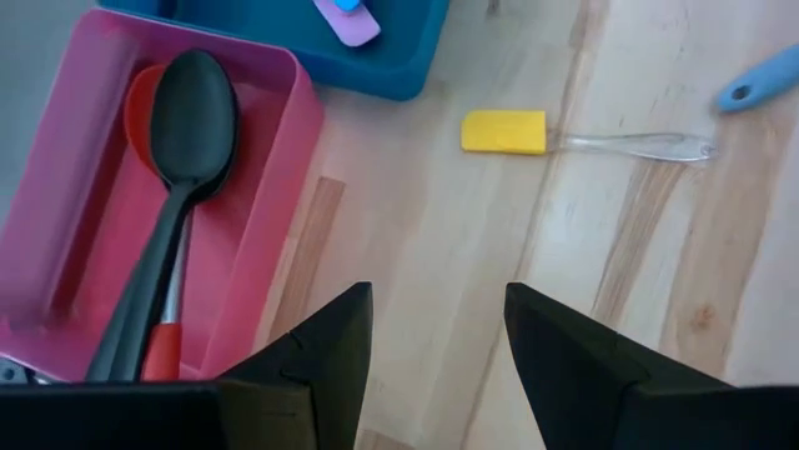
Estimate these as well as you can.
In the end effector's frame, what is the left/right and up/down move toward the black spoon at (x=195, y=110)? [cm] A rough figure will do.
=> In the gripper's frame, pointing the fingers straight at the black spoon at (x=195, y=110) calls for a shift of 17 centimetres to the left and 4 centimetres up.
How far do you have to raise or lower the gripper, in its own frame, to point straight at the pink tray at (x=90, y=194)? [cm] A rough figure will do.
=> The up/down move of the end effector in its own frame that lines it up with the pink tray at (x=90, y=194) is 3 centimetres down.
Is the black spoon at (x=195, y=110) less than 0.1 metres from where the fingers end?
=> no
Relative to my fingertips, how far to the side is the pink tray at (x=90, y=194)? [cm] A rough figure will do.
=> For the pink tray at (x=90, y=194): 27 centimetres to the left.
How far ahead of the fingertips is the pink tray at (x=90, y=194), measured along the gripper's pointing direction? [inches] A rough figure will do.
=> Approx. 9 inches.
